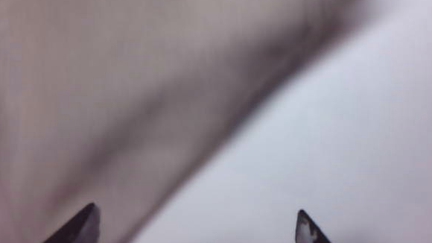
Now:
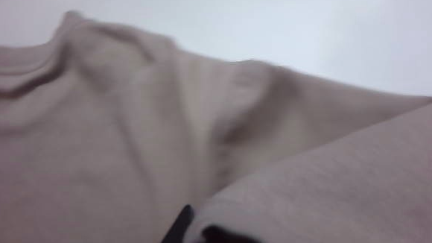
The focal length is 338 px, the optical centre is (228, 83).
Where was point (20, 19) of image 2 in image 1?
out of view
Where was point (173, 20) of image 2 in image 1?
out of view
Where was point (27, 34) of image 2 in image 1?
out of view
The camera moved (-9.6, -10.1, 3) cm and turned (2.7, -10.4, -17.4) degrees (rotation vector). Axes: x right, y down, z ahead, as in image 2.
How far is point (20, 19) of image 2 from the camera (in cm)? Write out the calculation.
Same point in image 1: out of view, so can't triangulate
Estimated depth ≈ 36.2 cm
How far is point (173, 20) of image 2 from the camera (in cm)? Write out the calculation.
Same point in image 1: out of view, so can't triangulate
Estimated depth ≈ 26.1 cm
